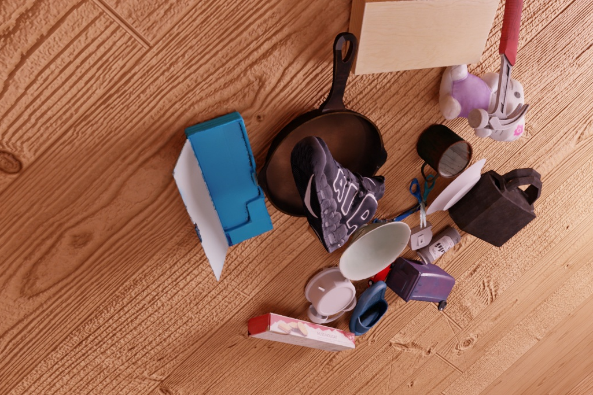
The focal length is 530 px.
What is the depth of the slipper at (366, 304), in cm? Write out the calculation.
Opposite edges: (386, 285), (350, 331)
Real span across the view ≈ 14.0 cm
Span in pixels = √((386 - 350)² + (331 - 285)²) = 58 px
Distance from the camera = focal length × real span / span in pixels = 530 × 14.0 / 58 = 127.9 cm
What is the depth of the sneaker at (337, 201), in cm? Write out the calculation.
Opposite edges: (290, 158), (376, 210)
Real span across the view ≈ 17.3 cm
Span in pixels = √((376 - 290)² + (210 - 158)²) = 100 px
Distance from the camera = focal length × real span / span in pixels = 530 × 17.3 / 100 = 91.7 cm
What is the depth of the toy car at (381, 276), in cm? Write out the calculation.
Opposite edges: (368, 285), (390, 269)
Real span across the view ≈ 6.4 cm
Span in pixels = √((390 - 368)² + (285 - 269)²) = 27 px
Distance from the camera = focal length × real span / span in pixels = 530 × 6.4 / 27 = 125.6 cm
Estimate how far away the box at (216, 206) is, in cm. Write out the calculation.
Opposite edges: (236, 112), (217, 279)
Real span across the view ≈ 27.6 cm
Span in pixels = √((236 - 217)² + (279 - 112)²) = 168 px
Distance from the camera = focal length × real span / span in pixels = 530 × 27.6 / 168 = 87.1 cm
